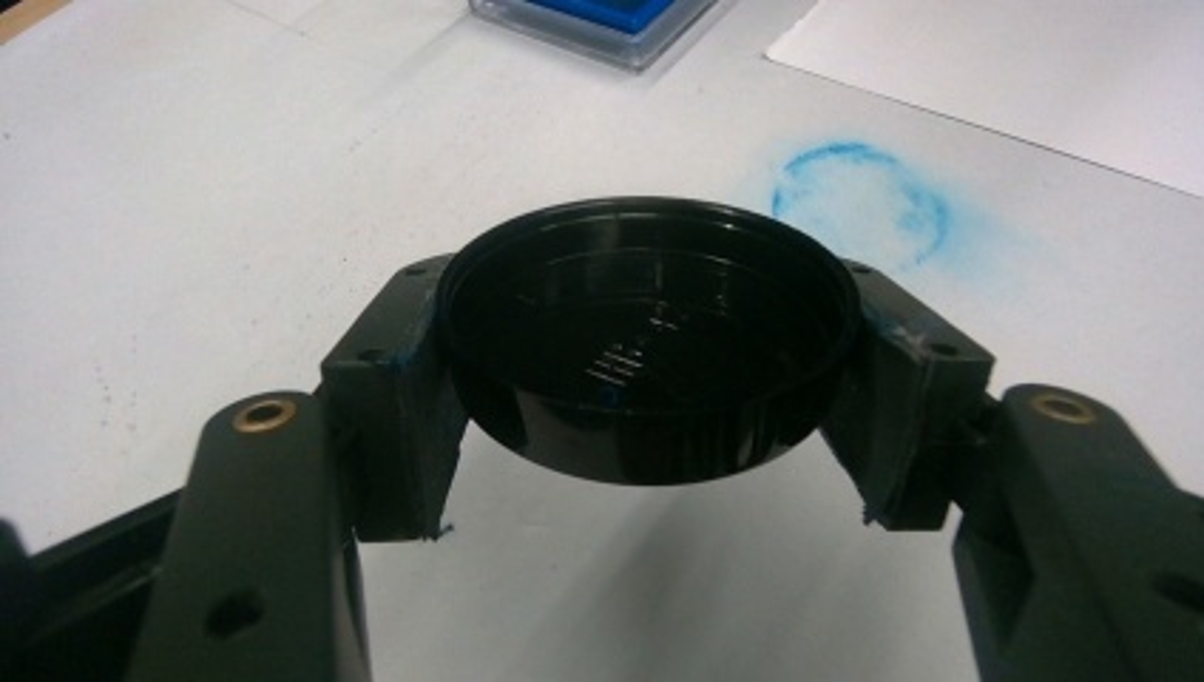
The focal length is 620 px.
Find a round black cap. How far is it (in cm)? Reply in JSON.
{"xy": [646, 342], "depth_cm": 10.3}
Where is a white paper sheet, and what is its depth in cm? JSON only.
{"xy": [1037, 69], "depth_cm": 18.4}
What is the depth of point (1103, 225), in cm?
15.4
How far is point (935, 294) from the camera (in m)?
0.151
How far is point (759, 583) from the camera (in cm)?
12.4
